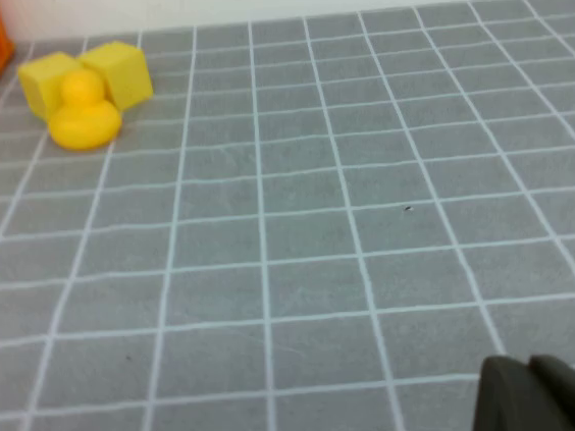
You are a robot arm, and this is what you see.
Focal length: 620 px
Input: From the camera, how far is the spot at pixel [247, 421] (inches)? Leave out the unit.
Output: 10.1
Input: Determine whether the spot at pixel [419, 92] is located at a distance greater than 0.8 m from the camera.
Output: No.
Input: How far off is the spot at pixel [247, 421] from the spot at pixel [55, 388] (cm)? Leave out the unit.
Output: 8.7
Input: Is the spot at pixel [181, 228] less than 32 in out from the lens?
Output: Yes.
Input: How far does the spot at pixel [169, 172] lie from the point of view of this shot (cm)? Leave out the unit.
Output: 39.6
